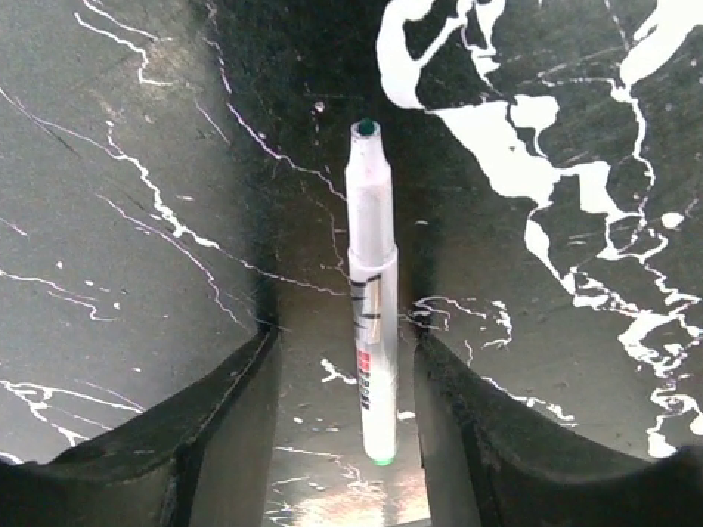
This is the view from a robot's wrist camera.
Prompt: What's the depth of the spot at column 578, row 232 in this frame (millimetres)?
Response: 119

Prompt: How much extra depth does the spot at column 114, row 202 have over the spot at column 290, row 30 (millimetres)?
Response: 26

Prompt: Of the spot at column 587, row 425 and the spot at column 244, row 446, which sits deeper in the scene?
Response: spot at column 587, row 425

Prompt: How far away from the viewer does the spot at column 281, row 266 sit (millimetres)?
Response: 126

